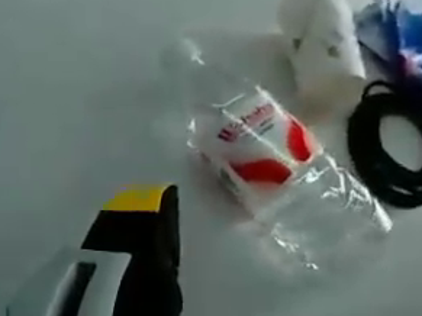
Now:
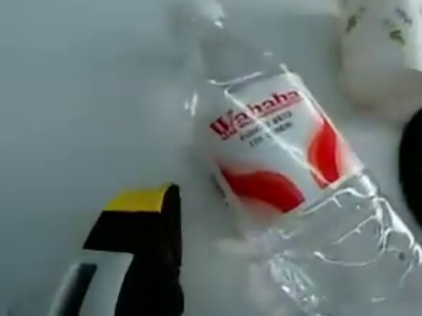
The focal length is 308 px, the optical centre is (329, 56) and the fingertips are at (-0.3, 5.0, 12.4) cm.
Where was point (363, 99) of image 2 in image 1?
[313, 101]
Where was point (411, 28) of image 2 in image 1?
[343, 43]
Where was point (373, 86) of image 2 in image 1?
[320, 91]
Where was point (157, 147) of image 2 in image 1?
[163, 158]
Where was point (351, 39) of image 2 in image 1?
[298, 58]
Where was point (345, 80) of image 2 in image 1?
[299, 89]
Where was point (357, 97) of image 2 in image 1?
[309, 100]
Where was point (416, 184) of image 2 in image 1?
[366, 161]
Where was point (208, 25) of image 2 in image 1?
[192, 63]
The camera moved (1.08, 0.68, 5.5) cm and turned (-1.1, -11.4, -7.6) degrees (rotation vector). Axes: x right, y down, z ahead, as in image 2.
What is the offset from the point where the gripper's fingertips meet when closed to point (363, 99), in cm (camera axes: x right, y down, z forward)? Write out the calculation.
In image 1: (313, 101)
Lens distortion: small
With the camera's turn undone = (313, 101) rotated by (1.1, 11.4, 7.6) degrees = (369, 97)
Disparity in x = 369 − 363 = 6 px, too small to triangulate
Depth by eye ≈ 19.3 cm
Right of the camera = (x − centre x) × depth ÷ focal length = (363 − 329) × 19.3 ÷ 308 = 2.1 cm
Down from the camera = (y − centre y) × depth ÷ focal length = (99 − 56) × 19.3 ÷ 308 = 2.7 cm
From the fingertips = (right, down, depth) − fingertips = (2.1, 2.7, 19.3) − (-0.3, 5.0, 12.4) = (2.4, -2.3, 6.9) cm
If I closed now, would that point be between the fingertips? no
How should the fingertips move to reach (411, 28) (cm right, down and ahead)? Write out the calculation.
In image 1: (343, 43)
Lens distortion: too large to triangulate
Depth by eye ≈ 17.2 cm
Right of the camera = (x − centre x) × depth ÷ focal length = (411 − 329) × 17.2 ÷ 308 = 4.6 cm
Down from the camera = (y − centre y) × depth ÷ focal length = (28 − 56) × 17.2 ÷ 308 = -1.6 cm
From the fingertips = (right, down, depth) − fingertips = (4.6, -1.6, 17.2) − (-0.3, 5.0, 12.4) = (4.9, -6.6, 4.8) cm
If I closed now, would that point be between the fingertips? no
